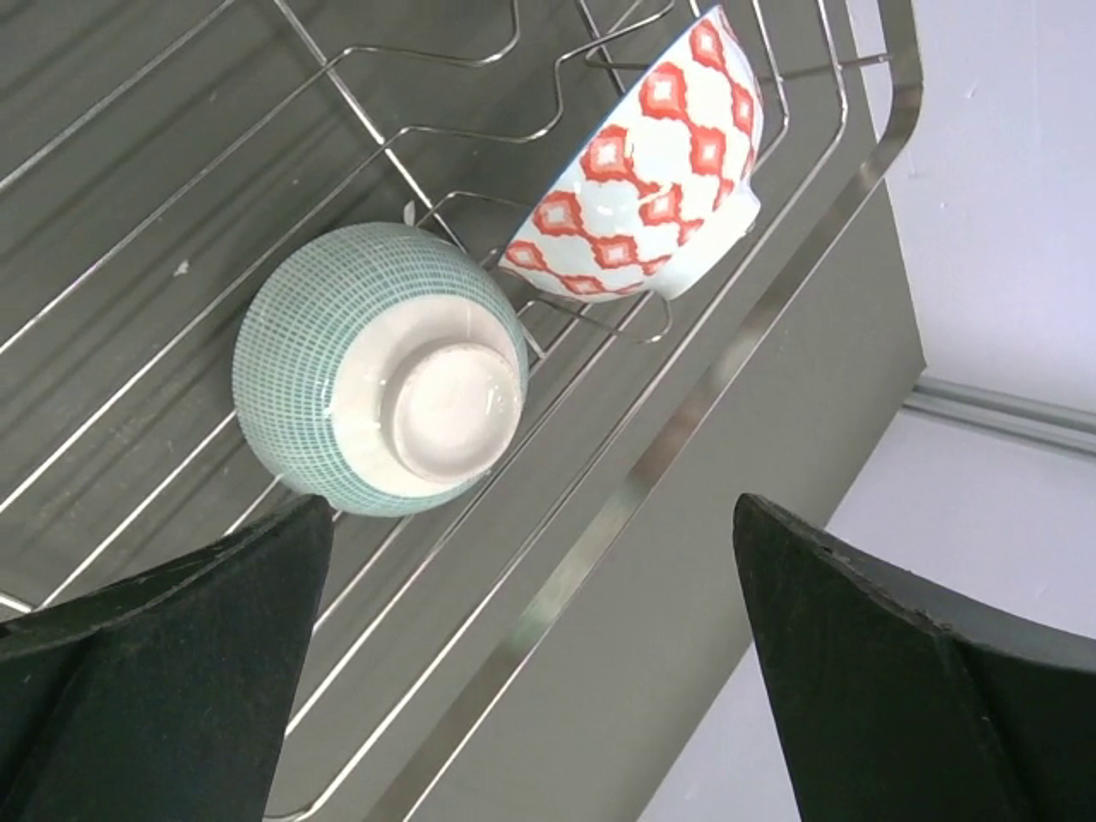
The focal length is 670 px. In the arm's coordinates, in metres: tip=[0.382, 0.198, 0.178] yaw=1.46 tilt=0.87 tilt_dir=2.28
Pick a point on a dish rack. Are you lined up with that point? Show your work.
Dish rack: pixel (96, 393)
Spot straight below the gripper: (368, 424)
Gap right in the picture ≈ -0.063 m
Gap up in the picture ≈ 0.004 m
Picture right, in the arm's axes = (cos(yaw), sin(yaw)) = (cos(1.46), sin(1.46)) = (0.111, 0.994)
Picture up, in the arm's axes = (-sin(yaw), cos(yaw)) = (-0.994, 0.111)
Move = gap right * picture right + gap up * picture up = -0.063 * (0.111, 0.994) + 0.004 * (-0.994, 0.111) = (-0.011, -0.062) m
Target = tip + move = (0.382, 0.198) + (-0.011, -0.062) = (0.371, 0.136) m
Distance to move = sqrt((-0.011)^2 + (-0.062)^2) = 0.063 m
Lined up (within 0.02 m)? 0.063 >= 0.02, so no
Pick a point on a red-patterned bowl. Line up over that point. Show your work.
Red-patterned bowl: pixel (653, 201)
Spot straight below the gripper: (368, 424)
Gap right in the picture ≈ 0.076 m
Gap up in the picture ≈ 0.068 m
Picture right, in the arm's axes = (cos(yaw), sin(yaw)) = (cos(1.46), sin(1.46)) = (0.111, 0.994)
Picture up, in the arm's axes = (-sin(yaw), cos(yaw)) = (-0.994, 0.111)
Move = gap right * picture right + gap up * picture up = 0.076 * (0.111, 0.994) + 0.068 * (-0.994, 0.111) = (-0.059, 0.083) m
Target = tip + move = (0.382, 0.198) + (-0.059, 0.083) = (0.323, 0.281) m
Distance to move = sqrt((-0.059)^2 + 0.083^2) = 0.102 m
Lined up already (within 0.02 m)? 0.102 >= 0.02, so no
